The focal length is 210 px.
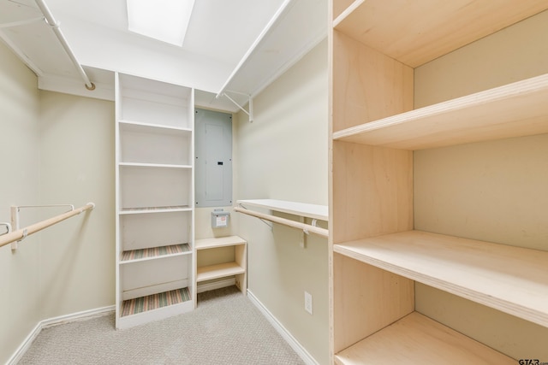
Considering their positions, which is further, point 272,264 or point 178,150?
point 178,150

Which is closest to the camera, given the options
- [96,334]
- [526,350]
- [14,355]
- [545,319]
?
[545,319]

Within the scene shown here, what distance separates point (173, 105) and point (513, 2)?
2526mm

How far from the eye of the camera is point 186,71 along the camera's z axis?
2256 millimetres

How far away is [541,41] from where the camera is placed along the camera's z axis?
0.58m

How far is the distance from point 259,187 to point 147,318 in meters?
1.60

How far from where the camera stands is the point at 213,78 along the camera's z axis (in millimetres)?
2369

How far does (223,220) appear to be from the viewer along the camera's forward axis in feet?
8.29

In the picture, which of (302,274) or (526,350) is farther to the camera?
(302,274)

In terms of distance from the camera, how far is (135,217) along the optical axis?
2.20m

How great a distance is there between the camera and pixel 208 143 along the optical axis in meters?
2.57

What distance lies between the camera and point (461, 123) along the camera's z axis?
0.54 m

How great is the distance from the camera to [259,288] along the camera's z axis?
217cm

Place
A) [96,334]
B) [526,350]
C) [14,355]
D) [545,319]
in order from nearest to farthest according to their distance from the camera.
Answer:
[545,319], [526,350], [14,355], [96,334]

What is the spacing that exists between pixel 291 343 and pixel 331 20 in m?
2.05

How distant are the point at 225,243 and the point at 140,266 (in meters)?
0.88

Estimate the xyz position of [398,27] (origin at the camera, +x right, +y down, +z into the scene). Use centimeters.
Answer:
(41, -51, 70)

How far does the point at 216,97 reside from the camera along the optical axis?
89.0 inches

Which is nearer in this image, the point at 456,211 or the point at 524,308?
the point at 524,308

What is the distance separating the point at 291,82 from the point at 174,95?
136cm

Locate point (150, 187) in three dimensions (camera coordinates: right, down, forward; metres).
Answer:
(-1.31, 0.05, 2.26)

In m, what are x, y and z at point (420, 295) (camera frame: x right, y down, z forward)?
(0.59, 0.45, 0.85)

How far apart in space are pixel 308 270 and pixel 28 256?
2215mm
